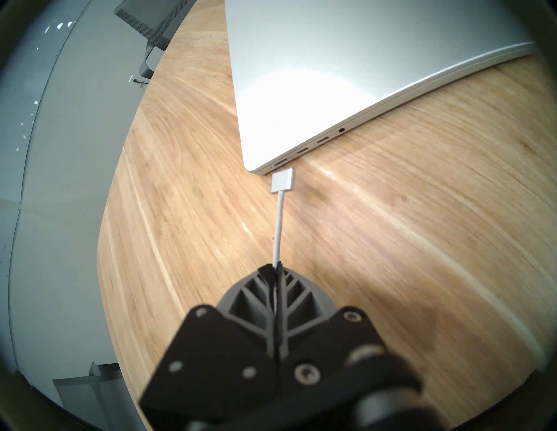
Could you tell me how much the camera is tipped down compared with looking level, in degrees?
53
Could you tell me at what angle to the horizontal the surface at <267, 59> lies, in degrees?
0
